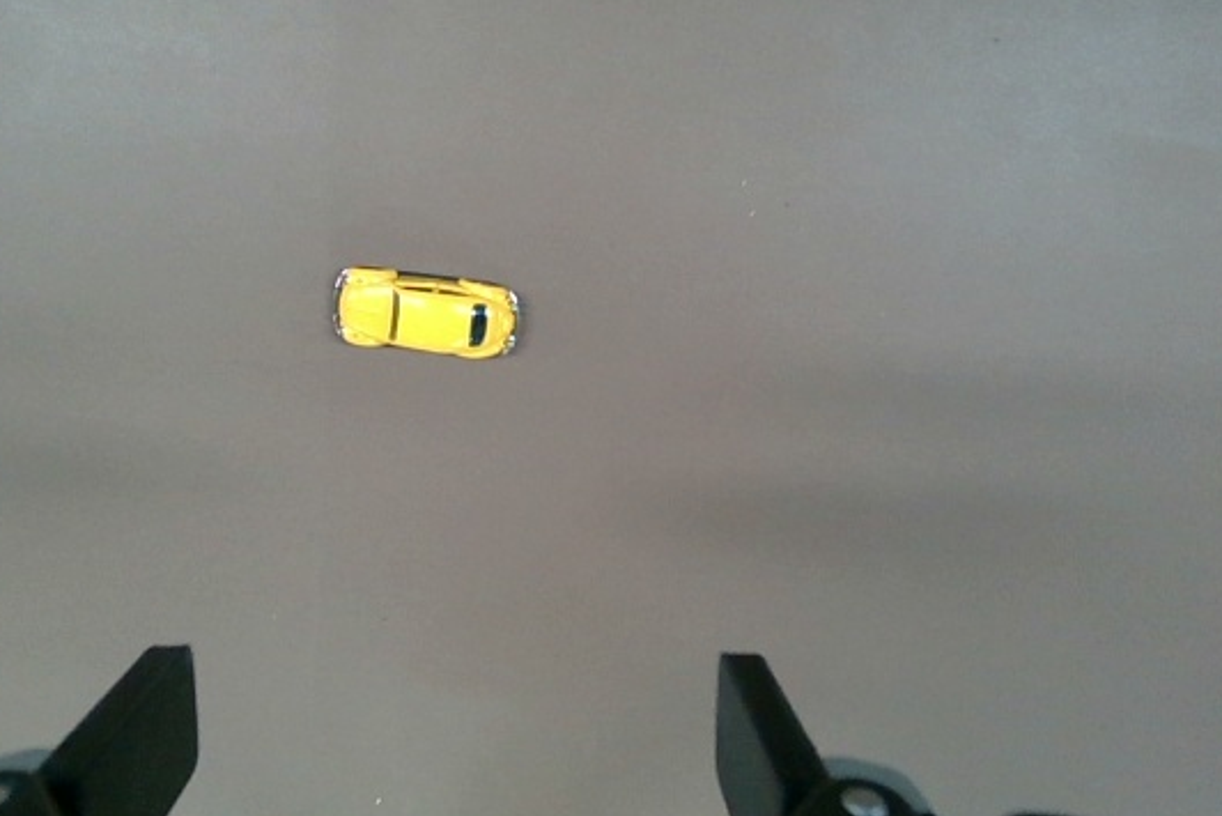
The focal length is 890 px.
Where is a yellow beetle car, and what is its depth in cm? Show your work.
Location: (426, 313)
Edge pixels: (337, 304), (517, 324)
Size in the image = sqrt((517 - 337)**2 + (324 - 304)**2) = 181 px
Real size ~ 10.9 cm
Depth = focal length * real size / size in the image = 890 * 10.9 / 181 = 53.6 cm
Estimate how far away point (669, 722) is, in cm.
60.7
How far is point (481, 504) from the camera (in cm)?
57.9
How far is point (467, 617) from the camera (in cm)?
59.5
